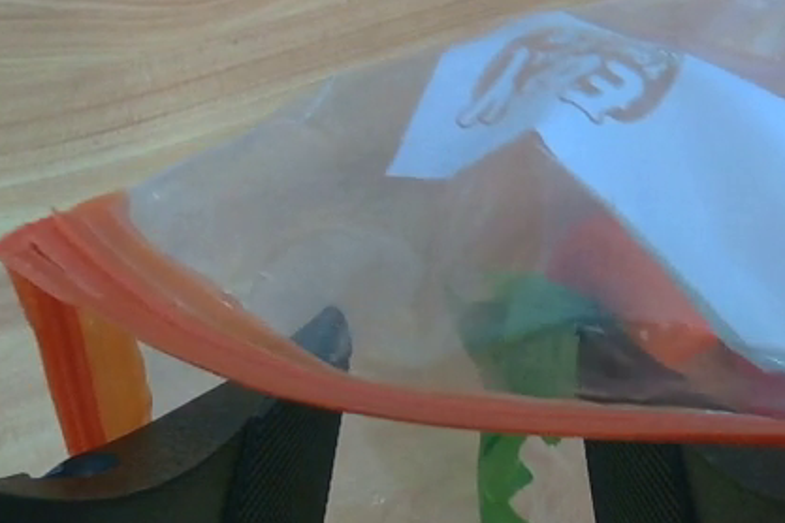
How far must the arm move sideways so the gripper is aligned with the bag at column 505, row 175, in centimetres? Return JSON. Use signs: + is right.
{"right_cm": 1}
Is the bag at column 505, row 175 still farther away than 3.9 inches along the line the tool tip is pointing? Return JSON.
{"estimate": false}
